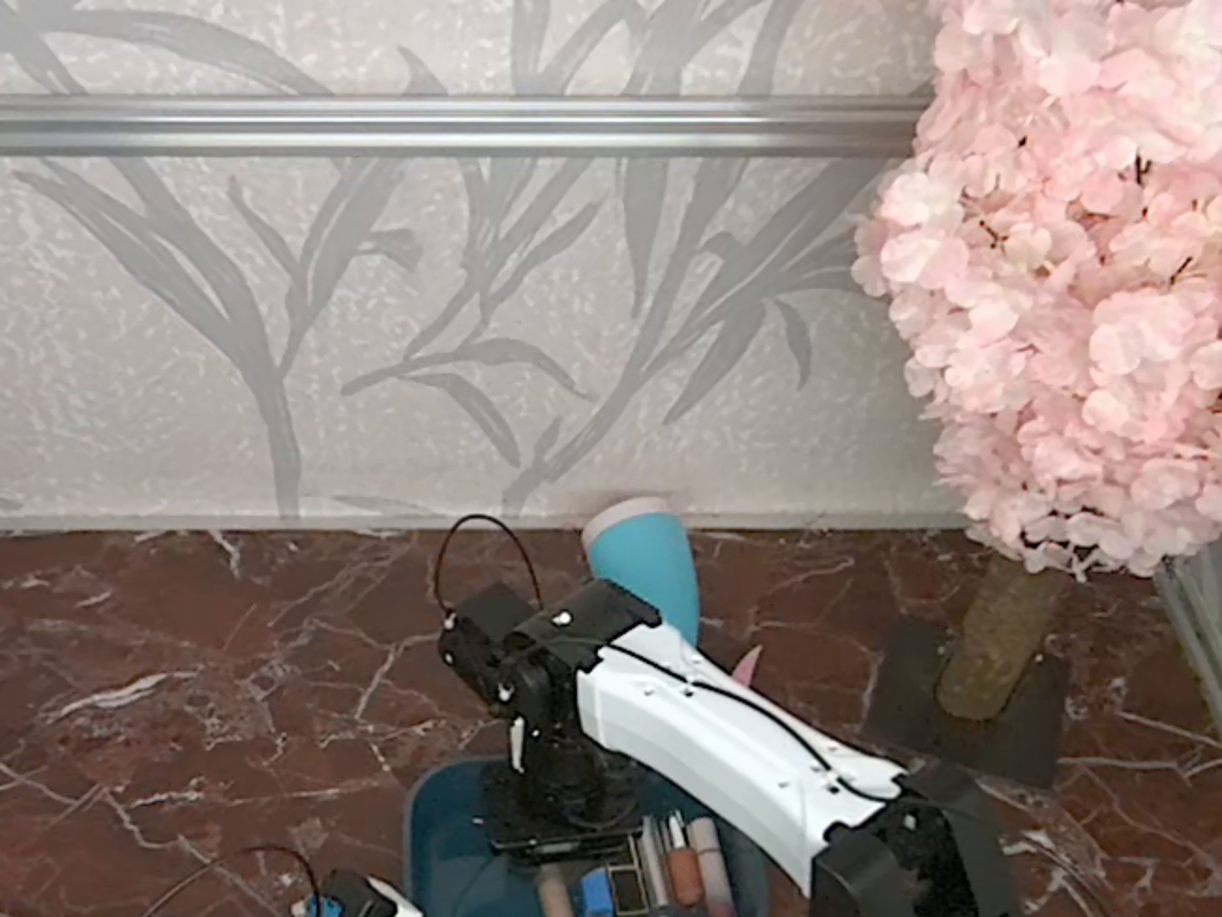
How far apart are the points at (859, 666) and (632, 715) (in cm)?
47.9
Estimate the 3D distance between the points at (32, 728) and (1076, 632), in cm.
86.4
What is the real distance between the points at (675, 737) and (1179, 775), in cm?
57.8
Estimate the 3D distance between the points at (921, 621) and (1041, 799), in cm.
19.0
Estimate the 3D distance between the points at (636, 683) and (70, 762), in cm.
53.8
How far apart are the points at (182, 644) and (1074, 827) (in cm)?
71.6
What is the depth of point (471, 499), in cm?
125.2
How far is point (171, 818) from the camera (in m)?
1.04
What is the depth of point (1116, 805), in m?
1.05
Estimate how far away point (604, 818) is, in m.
0.90
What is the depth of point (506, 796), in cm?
91.8
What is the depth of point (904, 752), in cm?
108.5
